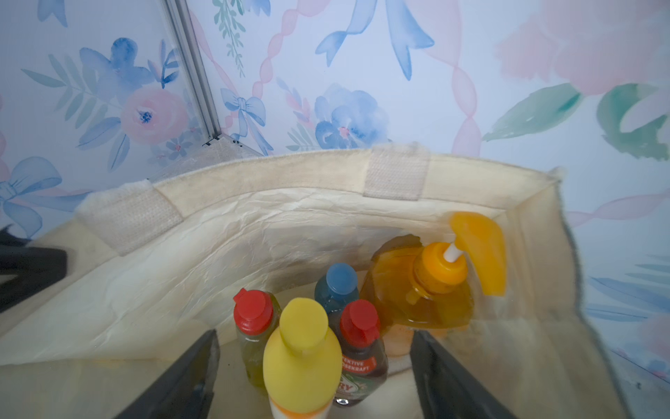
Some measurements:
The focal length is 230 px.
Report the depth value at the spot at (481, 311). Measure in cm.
20.5cm.

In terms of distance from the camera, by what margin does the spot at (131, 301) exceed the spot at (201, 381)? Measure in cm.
7.7cm.

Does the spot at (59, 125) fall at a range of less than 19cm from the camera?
No.

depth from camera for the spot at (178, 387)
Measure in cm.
6.8cm.

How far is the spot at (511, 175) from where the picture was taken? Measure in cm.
14.6cm.

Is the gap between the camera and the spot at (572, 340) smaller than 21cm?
Yes.

